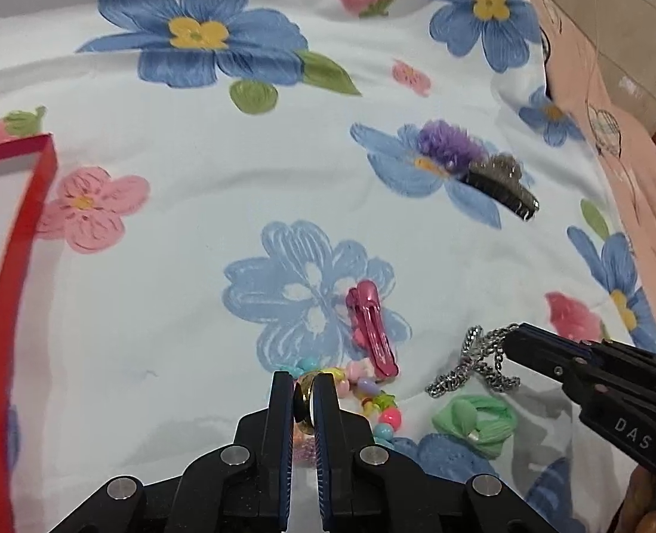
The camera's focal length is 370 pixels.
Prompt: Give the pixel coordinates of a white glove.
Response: no white glove visible

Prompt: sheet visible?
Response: yes

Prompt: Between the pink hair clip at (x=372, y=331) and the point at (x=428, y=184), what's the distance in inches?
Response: 6.5 inches

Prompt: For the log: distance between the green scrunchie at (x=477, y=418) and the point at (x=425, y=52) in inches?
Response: 22.8 inches

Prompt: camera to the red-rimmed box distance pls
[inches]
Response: 5.9 inches

